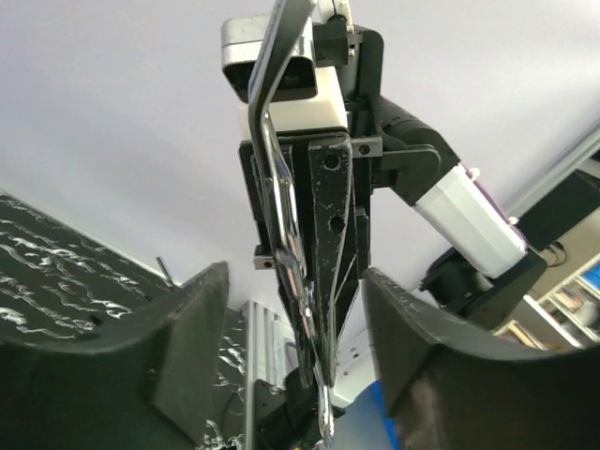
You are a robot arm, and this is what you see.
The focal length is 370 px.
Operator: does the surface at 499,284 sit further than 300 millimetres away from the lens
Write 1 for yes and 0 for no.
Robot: 1
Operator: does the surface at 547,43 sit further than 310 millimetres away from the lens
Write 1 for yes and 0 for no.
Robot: 1
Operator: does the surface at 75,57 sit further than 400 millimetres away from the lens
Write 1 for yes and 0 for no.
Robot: 1
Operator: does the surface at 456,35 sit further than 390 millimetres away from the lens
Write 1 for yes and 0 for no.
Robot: 1
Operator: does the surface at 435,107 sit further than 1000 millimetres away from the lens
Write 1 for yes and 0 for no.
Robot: 0
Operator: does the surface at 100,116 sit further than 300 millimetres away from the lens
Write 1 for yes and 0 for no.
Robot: 1
